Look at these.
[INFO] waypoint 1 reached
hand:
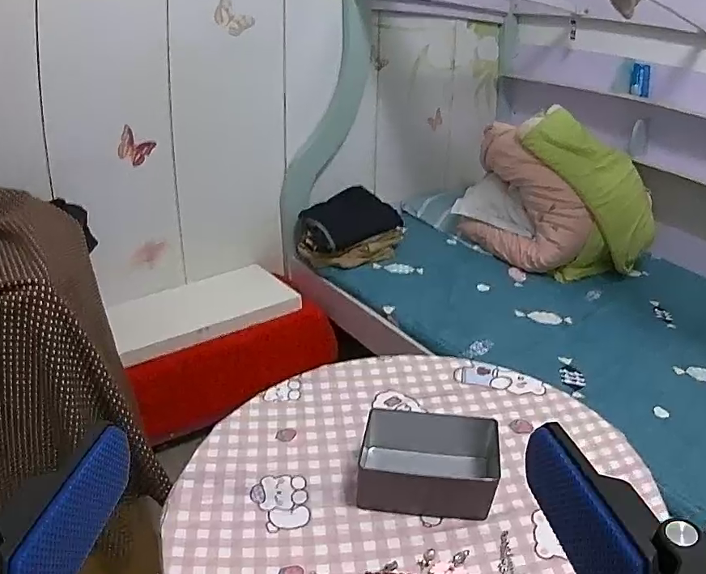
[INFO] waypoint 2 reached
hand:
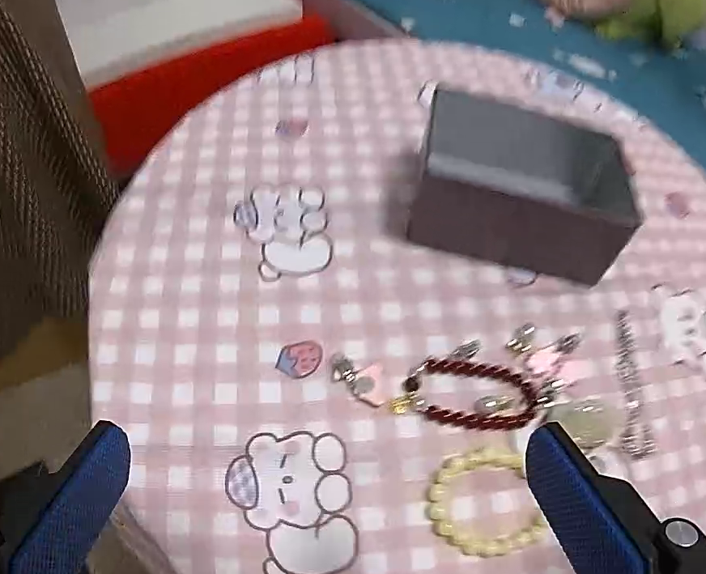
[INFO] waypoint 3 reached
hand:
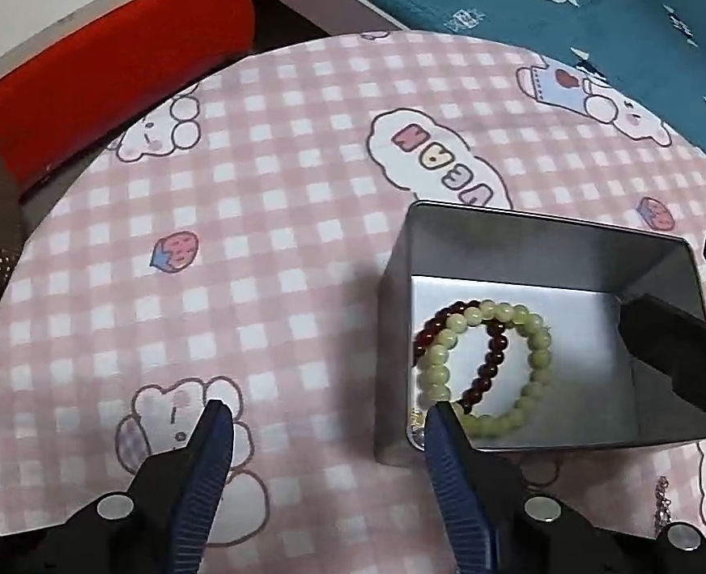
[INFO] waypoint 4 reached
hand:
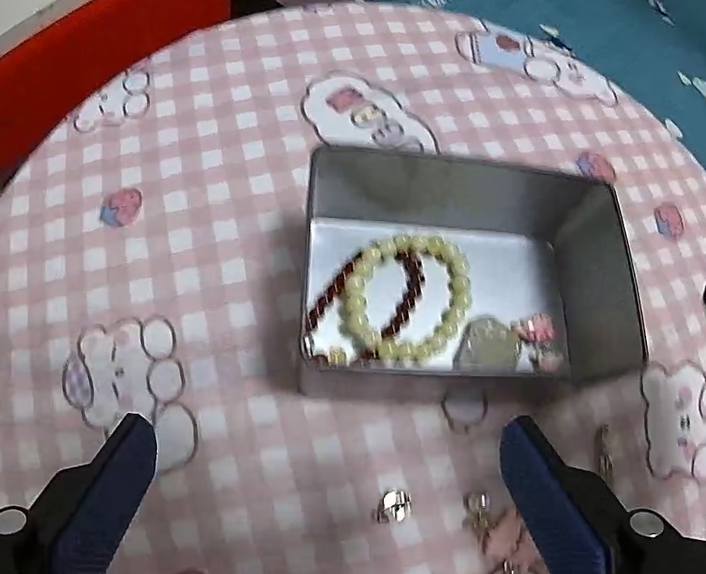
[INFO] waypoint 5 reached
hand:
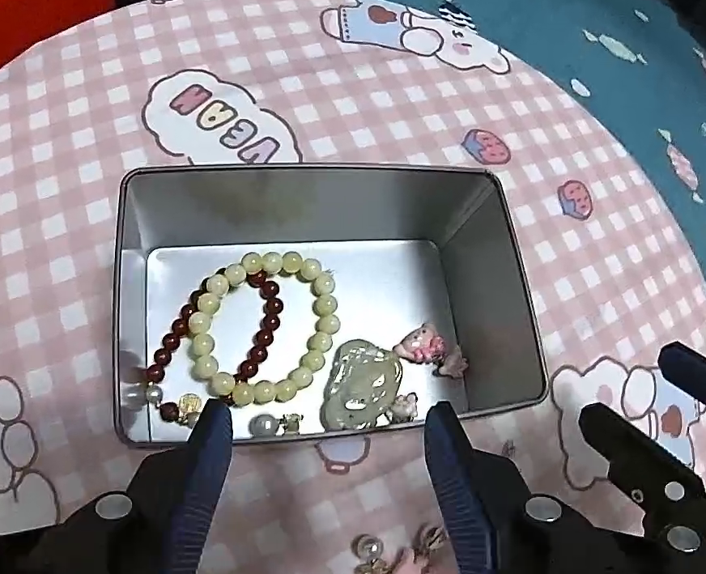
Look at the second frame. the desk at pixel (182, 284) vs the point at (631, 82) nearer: The desk at pixel (182, 284)
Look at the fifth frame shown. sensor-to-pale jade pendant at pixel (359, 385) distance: 0.21 meters
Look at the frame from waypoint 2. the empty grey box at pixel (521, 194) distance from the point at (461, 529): 0.18 meters
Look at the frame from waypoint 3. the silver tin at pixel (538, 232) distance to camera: 0.20 meters
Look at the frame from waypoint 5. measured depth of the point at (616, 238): 0.28 meters
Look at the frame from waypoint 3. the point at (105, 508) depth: 0.07 meters
